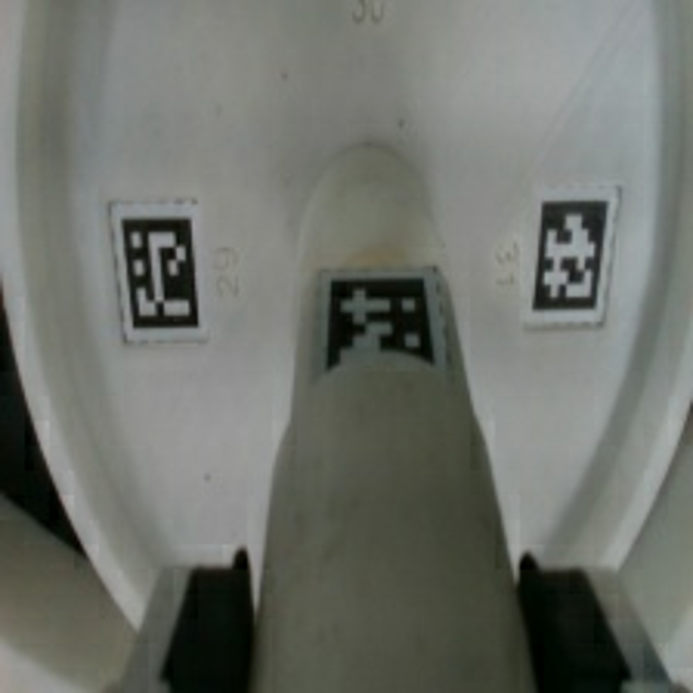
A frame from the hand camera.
Camera-to-point at (546, 91) range, in cm? Just the number.
Answer: 13
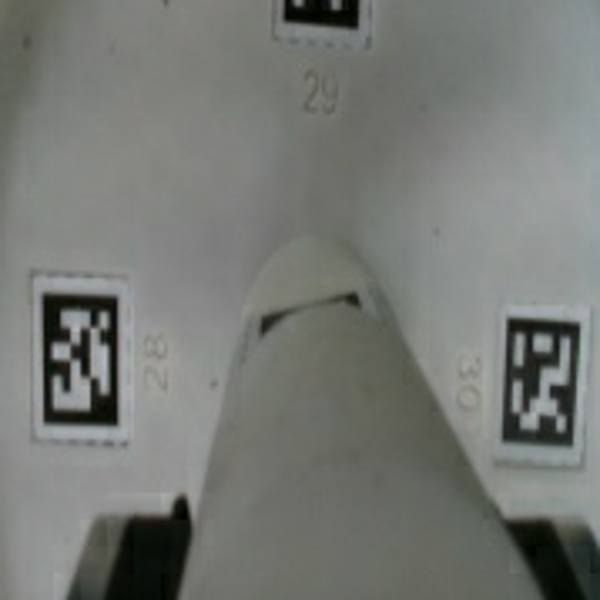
Camera-to-point at (108, 45) range, in cm? Just the number.
Answer: 14
